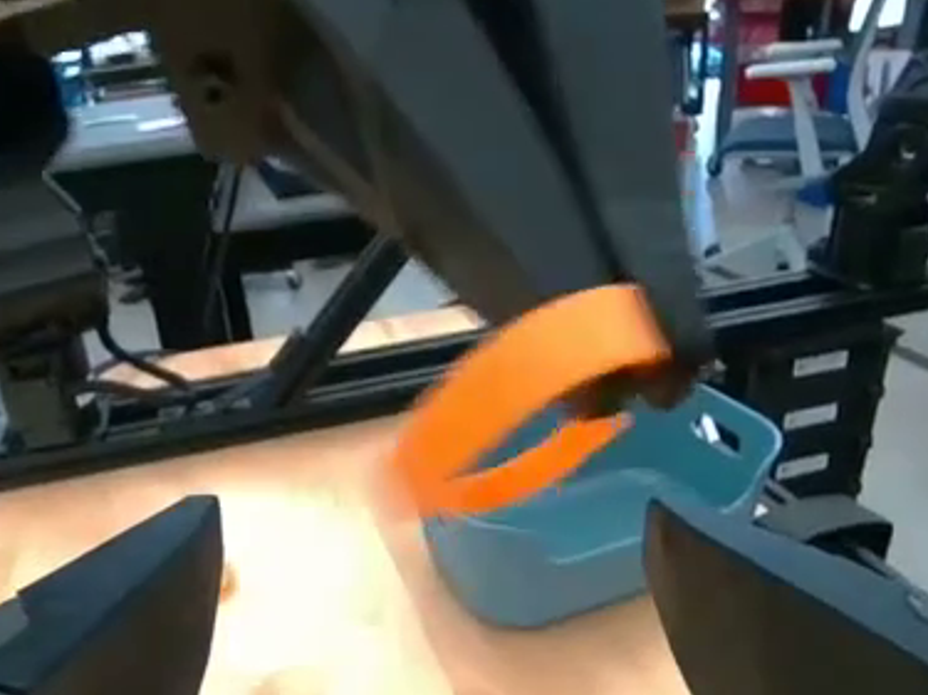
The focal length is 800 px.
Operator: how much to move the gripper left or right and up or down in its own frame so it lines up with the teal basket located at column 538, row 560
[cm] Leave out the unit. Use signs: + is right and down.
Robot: 5.6, 10.7
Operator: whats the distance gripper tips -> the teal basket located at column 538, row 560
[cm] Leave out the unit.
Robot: 21.3
